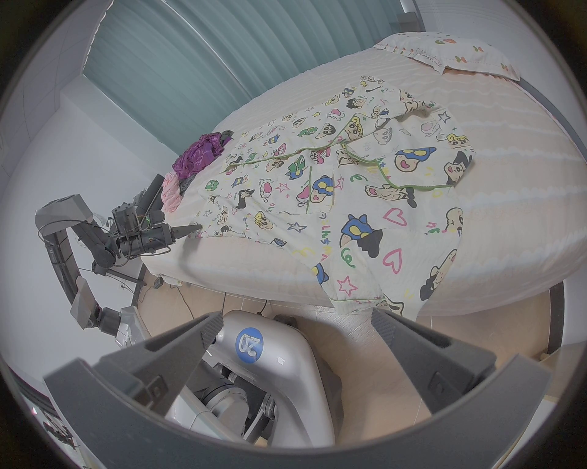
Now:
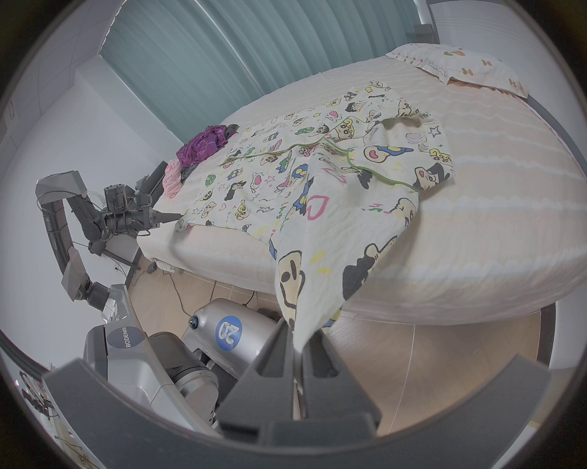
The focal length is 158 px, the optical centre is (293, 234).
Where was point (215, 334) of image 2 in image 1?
[235, 347]
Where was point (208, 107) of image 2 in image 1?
[199, 116]
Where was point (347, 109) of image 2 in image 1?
[348, 105]
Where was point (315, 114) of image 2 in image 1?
[314, 113]
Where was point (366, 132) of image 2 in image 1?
[375, 128]
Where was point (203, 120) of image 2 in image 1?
[194, 129]
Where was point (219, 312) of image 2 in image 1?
[237, 325]
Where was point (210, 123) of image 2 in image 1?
[202, 132]
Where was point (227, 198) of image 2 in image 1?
[238, 207]
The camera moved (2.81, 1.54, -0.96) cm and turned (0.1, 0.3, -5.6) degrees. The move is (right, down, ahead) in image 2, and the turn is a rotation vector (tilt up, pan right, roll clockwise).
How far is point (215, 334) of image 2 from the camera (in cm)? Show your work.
In image 1: (235, 347)
Lens distortion: too large to triangulate
Depth by eye ≈ 37.3 cm
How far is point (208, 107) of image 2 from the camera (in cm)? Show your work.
In image 1: (199, 116)
Lens distortion: too large to triangulate
Depth by eye ≈ 148.6 cm
